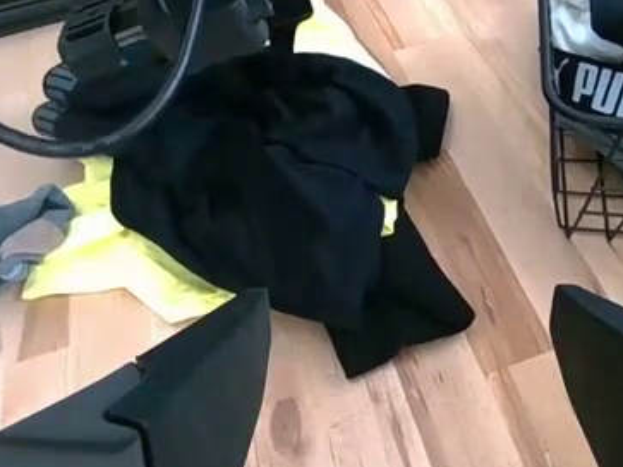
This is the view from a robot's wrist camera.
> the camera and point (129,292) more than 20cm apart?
Yes.
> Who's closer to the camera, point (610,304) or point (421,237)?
It's point (610,304).
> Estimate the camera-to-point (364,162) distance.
Around 32.3cm.
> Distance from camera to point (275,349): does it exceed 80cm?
No.
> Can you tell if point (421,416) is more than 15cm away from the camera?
Yes.
